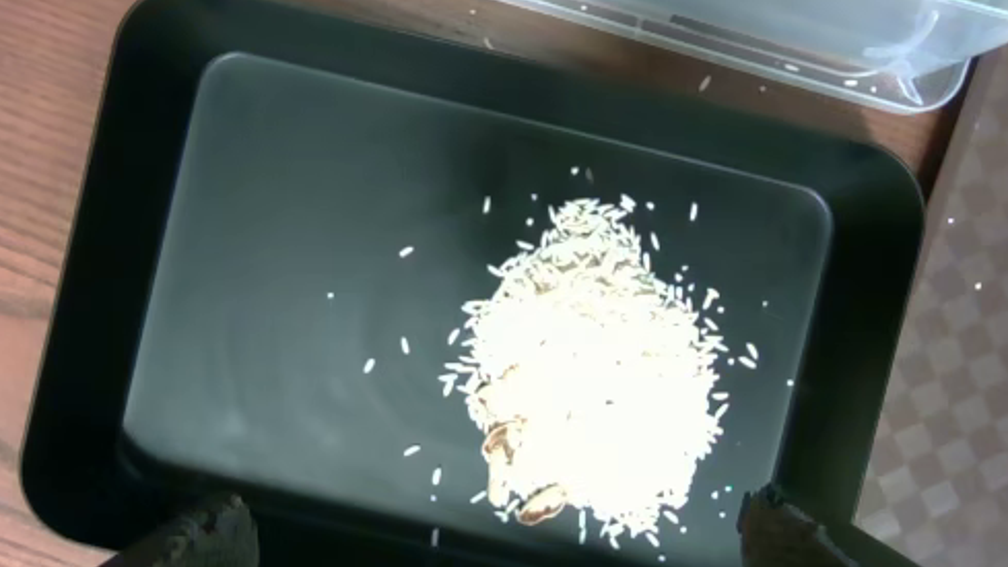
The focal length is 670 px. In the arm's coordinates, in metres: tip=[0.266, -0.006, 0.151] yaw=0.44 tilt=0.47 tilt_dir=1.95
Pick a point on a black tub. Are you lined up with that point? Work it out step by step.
Black tub: at (139, 289)
Where the gripper would land: (476, 381)
Gap right in the picture: about -0.125 m
Gap up in the picture: about 0.035 m
Picture right, in the arm's axes = (cos(yaw), sin(yaw)) = (cos(0.44), sin(0.44)) = (0.905, 0.426)
Picture up, in the arm's axes = (-sin(yaw), cos(yaw)) = (-0.426, 0.905)
Move = gap right * picture right + gap up * picture up = -0.125 * (0.905, 0.426) + 0.035 * (-0.426, 0.905) = (-0.128, -0.022) m
New position = tip + move = (0.266, -0.006) + (-0.128, -0.022) = (0.138, -0.028) m
Length of the move = sqrt((-0.128)^2 + (-0.022)^2) = 0.130 m
Lined up (within 0.02 m)? 0.130 >= 0.02, so no
